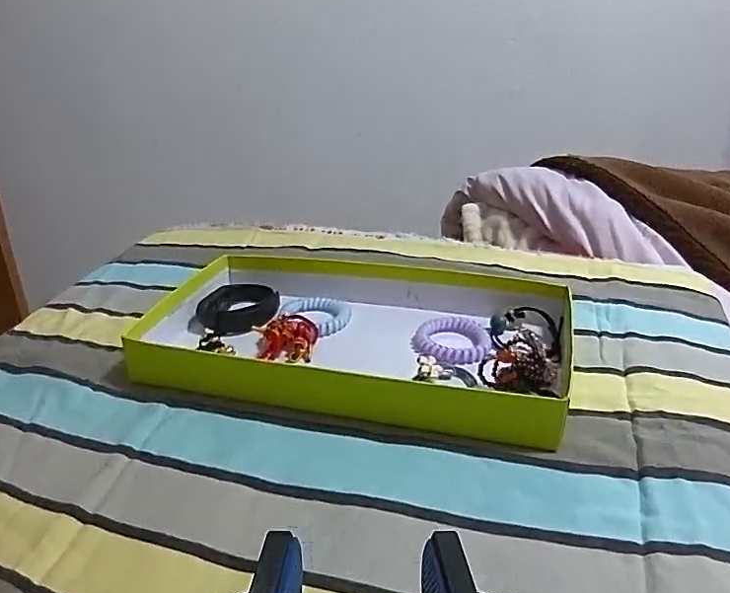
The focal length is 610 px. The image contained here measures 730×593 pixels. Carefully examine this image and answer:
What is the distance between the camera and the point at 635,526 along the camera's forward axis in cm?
25.5

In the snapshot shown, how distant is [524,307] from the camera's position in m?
0.431

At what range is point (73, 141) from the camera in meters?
1.293

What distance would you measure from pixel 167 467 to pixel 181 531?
5.0cm

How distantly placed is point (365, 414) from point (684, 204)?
1.929 ft

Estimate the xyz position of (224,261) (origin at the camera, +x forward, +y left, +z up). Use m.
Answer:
(0.496, 0.116, 0.030)

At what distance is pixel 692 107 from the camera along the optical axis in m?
1.614

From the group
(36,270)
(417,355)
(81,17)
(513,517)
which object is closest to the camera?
(513,517)

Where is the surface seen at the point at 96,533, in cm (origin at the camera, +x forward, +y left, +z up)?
(26.1, 13.4, -11.2)

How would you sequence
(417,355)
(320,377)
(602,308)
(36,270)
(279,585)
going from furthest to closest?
(36,270) → (602,308) → (417,355) → (320,377) → (279,585)

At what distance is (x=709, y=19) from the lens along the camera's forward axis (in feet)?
4.916

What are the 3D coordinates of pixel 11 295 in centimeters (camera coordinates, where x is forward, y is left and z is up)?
(106.1, 69.8, 2.7)

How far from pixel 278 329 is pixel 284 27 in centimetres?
111.1

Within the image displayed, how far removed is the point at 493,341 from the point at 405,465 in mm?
134

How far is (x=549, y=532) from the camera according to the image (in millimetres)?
257

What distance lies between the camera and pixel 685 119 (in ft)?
5.334

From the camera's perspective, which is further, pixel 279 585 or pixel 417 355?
pixel 417 355

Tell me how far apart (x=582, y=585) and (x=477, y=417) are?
110 mm

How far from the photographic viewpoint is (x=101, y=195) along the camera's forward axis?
4.476 ft

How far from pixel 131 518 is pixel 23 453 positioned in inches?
4.10

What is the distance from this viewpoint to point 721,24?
4.959ft

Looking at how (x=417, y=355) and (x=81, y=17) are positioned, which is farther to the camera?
(x=81, y=17)

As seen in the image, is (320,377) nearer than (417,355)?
Yes
